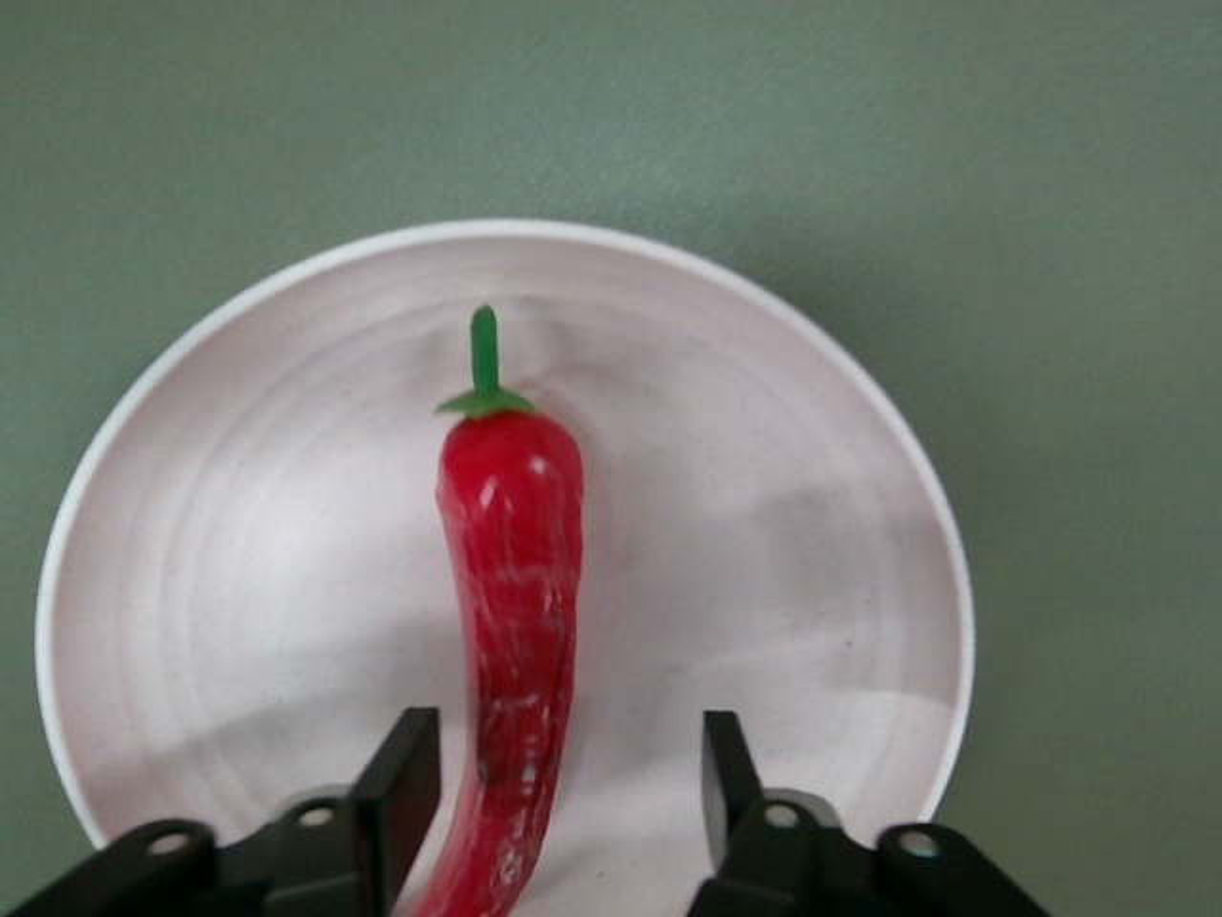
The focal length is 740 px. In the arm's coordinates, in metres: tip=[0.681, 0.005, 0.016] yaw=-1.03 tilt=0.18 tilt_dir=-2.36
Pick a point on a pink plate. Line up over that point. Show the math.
Pink plate: pixel (800, 575)
Going straight down, the gripper lands at: (570, 746)
Gap right in the picture ≈ 0.053 m
Gap up in the picture ≈ 0.034 m
Picture right, in the arm's axes = (cos(yaw), sin(yaw)) = (cos(-1.03), sin(-1.03)) = (0.515, -0.857)
Picture up, in the arm's axes = (-sin(yaw), cos(yaw)) = (0.857, 0.515)
Move = gap right × picture right + gap up × picture up = 0.053 × (0.515, -0.857) + 0.034 × (0.857, 0.515) = (0.056, -0.028) m
New position = tip + move = (0.681, 0.005) + (0.056, -0.028) = (0.737, -0.023) m
Distance to move = √(0.056² + (-0.028)²) = 0.063 m
Lined up before moving (within 0.02 m)? 0.063 ≥ 0.02, so no
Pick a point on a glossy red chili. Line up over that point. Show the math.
Glossy red chili: pixel (510, 595)
Going straight down, the gripper lands at: (570, 746)
Gap right in the picture ≈ -0.011 m
Gap up in the picture ≈ 0.040 m
Picture right, in the arm's axes = (cos(yaw), sin(yaw)) = (cos(-1.03), sin(-1.03)) = (0.515, -0.857)
Picture up, in the arm's axes = (-sin(yaw), cos(yaw)) = (0.857, 0.515)
Move = gap right × picture right + gap up × picture up = -0.011 × (0.515, -0.857) + 0.040 × (0.857, 0.515) = (0.029, 0.030) m
New position = tip + move = (0.681, 0.005) + (0.029, 0.030) = (0.710, 0.035) m
Distance to move = √(0.029² + 0.030²) = 0.042 m
Lined up before moving (within 0.02 m)? 0.042 ≥ 0.02, so no
